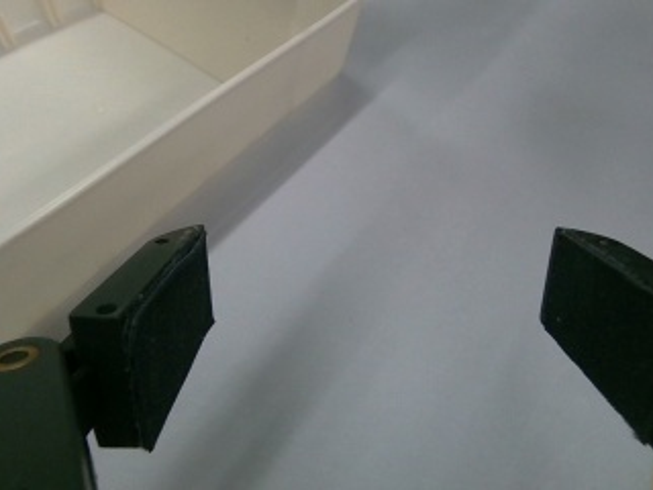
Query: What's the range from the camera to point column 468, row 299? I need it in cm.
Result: 17 cm.
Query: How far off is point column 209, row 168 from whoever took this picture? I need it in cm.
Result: 17 cm.
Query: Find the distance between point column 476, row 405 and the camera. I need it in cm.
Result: 15 cm.
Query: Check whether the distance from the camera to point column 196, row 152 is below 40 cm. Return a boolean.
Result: True
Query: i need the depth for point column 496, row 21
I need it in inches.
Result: 11 in.
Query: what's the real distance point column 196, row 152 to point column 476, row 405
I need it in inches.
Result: 5 in.
